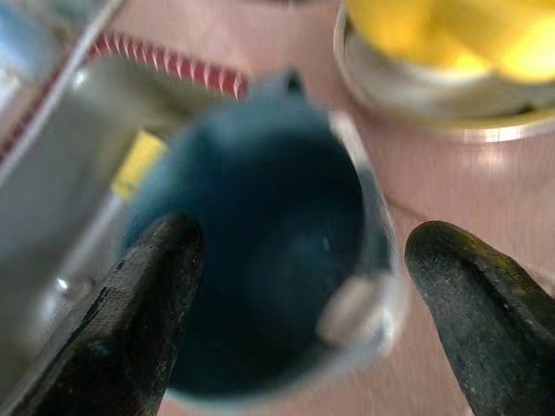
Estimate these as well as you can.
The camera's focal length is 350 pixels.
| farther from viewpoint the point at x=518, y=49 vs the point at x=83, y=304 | the point at x=518, y=49 |
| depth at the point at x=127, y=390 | 5.8 centimetres |
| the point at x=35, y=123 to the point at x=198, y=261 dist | 40.4 centimetres |
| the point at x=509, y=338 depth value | 6.1 centimetres |
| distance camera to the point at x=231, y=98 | 26.6 centimetres |
